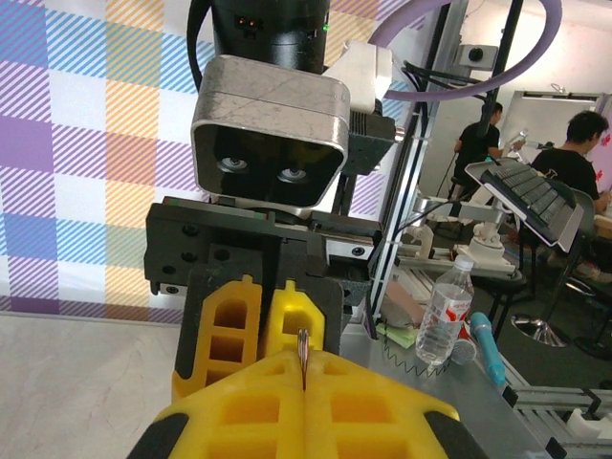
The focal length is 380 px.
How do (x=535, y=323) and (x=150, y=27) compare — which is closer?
(x=150, y=27)

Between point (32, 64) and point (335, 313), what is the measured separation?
71.9cm

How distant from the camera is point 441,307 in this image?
0.713 meters

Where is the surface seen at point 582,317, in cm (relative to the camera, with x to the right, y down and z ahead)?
(231.2, 71.4, 304.3)

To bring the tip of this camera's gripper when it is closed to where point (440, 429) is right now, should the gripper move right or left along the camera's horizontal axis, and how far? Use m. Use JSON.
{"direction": "right", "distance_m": 0.021}

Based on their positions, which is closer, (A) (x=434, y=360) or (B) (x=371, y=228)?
(B) (x=371, y=228)

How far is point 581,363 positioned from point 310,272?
3.015 meters

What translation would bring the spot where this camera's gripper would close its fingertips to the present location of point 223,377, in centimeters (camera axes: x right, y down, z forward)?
(-2.6, 1.2, 2.8)

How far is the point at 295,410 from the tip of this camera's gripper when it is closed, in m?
0.028

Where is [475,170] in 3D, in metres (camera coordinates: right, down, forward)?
(0.287, -0.099, 0.613)

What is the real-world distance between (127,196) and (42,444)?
16.14 inches

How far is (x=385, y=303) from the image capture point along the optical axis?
34.17 inches

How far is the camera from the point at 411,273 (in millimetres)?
1186

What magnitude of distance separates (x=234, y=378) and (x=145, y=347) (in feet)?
2.163

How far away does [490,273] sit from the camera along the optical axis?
1292 millimetres

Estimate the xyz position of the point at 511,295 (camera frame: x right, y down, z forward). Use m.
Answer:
(0.942, 0.287, 1.668)

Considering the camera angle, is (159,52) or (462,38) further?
(462,38)

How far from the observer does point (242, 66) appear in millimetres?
98

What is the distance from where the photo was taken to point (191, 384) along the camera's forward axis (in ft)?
0.377

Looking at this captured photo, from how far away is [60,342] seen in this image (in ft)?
2.066

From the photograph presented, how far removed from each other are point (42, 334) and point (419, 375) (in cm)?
68.2

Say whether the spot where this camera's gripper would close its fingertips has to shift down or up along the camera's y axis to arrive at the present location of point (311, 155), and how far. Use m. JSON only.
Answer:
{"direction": "up", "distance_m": 0.056}

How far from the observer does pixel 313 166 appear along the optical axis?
11.0cm

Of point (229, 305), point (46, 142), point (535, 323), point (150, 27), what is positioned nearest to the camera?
point (229, 305)

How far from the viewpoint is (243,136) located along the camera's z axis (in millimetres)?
97

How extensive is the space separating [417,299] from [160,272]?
0.954 m

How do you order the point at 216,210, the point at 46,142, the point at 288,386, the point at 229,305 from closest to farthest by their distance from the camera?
the point at 288,386 < the point at 229,305 < the point at 216,210 < the point at 46,142
